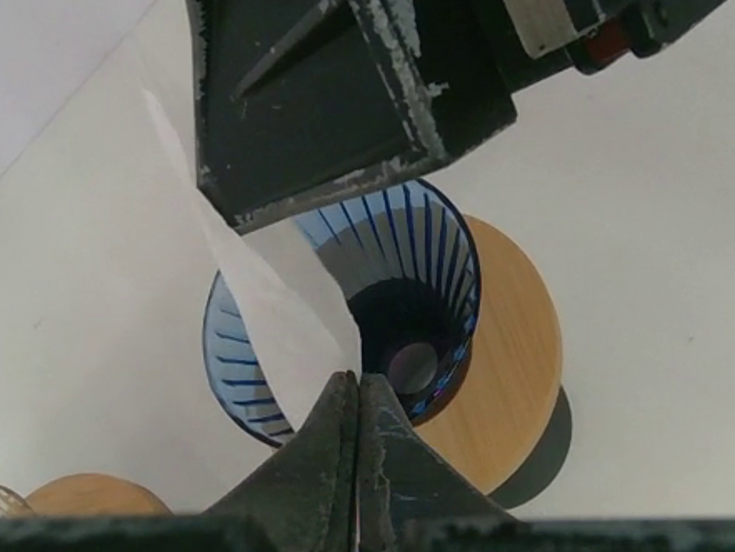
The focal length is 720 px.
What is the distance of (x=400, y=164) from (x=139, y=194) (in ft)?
1.690

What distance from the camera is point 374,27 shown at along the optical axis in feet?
0.303

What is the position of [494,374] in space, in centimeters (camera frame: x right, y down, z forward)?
(4.4, 3.5, 25.1)

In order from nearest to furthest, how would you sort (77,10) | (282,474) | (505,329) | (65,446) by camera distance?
1. (282,474)
2. (505,329)
3. (65,446)
4. (77,10)

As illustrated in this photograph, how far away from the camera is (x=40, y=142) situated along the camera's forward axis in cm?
66.6

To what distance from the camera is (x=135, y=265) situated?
551 millimetres

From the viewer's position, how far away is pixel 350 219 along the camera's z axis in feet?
0.793

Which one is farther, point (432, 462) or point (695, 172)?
point (695, 172)

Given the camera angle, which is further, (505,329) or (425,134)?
(505,329)

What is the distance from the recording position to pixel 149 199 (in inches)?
22.63

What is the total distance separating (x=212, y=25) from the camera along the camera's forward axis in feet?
0.411

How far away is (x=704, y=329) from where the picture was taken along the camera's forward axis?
36.4 cm

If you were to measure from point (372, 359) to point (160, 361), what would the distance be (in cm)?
26.2

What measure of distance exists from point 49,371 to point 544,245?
1.244 ft

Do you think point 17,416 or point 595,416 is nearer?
point 595,416

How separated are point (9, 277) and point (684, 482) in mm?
538

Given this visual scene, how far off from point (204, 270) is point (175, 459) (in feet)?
0.445

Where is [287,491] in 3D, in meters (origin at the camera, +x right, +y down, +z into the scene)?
(-0.010, 0.026, 0.085)

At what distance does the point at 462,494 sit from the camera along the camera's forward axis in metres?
0.084

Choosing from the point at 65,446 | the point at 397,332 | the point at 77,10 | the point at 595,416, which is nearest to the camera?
the point at 397,332

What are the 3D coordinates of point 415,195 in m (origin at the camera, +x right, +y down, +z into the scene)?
(0.016, -0.026, 0.232)

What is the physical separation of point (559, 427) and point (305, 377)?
228mm

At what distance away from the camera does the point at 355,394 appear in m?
0.129
